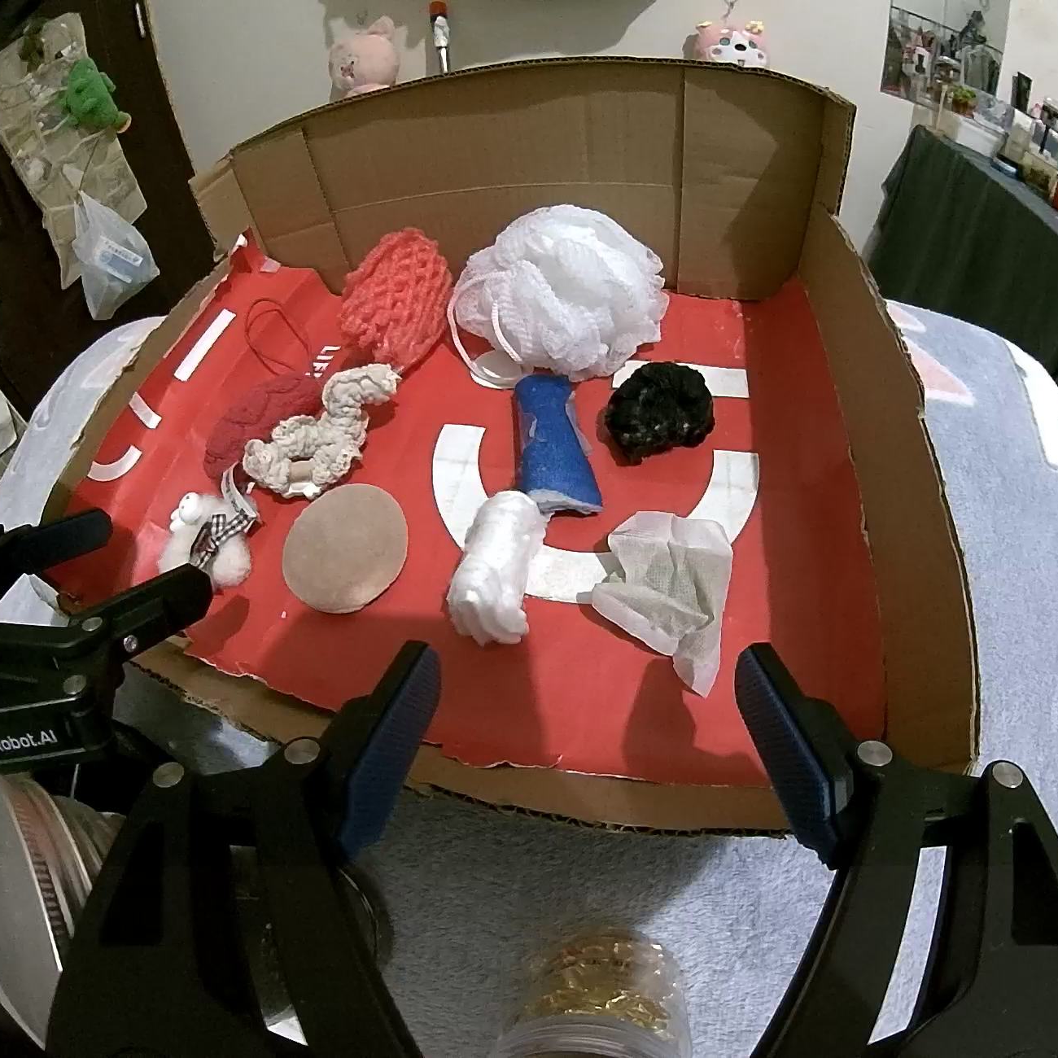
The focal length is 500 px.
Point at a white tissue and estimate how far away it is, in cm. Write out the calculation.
Location: (676, 563)
Endpoints: (592, 592), (722, 609)
Span in the image = √((722 - 592)² + (609 - 592)²) = 131 px
Real span ≈ 4.1 cm
Depth = focal length × real span / span in the image = 500 × 4.1 / 131 = 15.6 cm
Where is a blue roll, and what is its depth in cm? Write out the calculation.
Location: (558, 479)
Endpoints: (521, 454), (584, 438)
Span in the image = √((584 - 521)² + (454 - 438)²) = 65 px
Real span ≈ 2.5 cm
Depth = focal length × real span / span in the image = 500 × 2.5 / 65 = 19.2 cm
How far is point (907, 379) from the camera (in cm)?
12.1
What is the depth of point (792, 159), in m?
0.184
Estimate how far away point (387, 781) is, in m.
0.075
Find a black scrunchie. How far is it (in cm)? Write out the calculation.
Location: (662, 409)
Endpoints: (604, 422), (709, 394)
Span in the image = √((709 - 604)² + (422 - 394)²) = 109 px
Real span ≈ 4.3 cm
Depth = focal length × real span / span in the image = 500 × 4.3 / 109 = 19.7 cm
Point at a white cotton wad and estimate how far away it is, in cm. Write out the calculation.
Location: (487, 592)
Endpoints: (461, 561), (528, 573)
Span in the image = √((528 - 461)² + (573 - 561)²) = 68 px
Real span ≈ 2.1 cm
Depth = focal length × real span / span in the image = 500 × 2.1 / 68 = 15.4 cm
